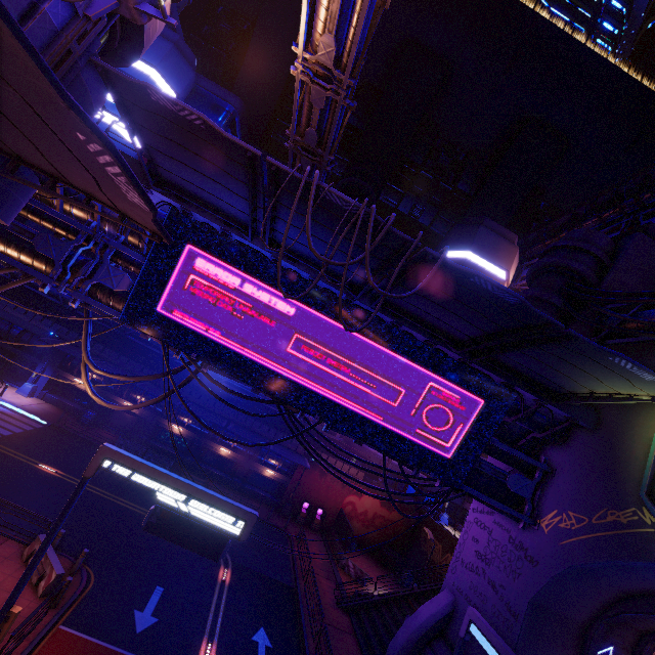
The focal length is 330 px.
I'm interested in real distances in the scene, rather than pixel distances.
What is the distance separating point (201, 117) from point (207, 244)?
461cm

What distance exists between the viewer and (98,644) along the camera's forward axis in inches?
479

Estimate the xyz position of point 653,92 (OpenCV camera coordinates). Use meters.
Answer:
(55.71, -40.14, 55.97)

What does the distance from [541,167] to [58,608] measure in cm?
8002

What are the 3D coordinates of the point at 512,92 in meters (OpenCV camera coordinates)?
(31.34, -39.85, 55.56)

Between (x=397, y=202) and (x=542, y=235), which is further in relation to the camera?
(x=397, y=202)

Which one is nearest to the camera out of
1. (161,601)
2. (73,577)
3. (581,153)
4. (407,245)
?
(407,245)

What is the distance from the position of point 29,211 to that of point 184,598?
60.9ft

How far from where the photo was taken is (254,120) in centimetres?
6144

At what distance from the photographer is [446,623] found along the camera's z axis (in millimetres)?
14633

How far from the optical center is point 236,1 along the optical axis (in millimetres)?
62781

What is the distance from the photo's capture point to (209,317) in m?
11.6

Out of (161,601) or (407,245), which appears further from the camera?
(161,601)

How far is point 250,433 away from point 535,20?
251 ft

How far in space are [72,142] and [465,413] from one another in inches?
510

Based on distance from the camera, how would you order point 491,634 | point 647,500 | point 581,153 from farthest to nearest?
point 581,153 → point 491,634 → point 647,500

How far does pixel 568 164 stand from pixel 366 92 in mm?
41066

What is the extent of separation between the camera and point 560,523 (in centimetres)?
1238

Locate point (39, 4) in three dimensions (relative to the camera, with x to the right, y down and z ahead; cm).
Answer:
(-526, -589, 598)

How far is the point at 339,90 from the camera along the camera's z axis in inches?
566

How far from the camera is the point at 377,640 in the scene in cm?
1922

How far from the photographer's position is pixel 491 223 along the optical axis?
142ft

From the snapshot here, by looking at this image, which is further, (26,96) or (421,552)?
(421,552)
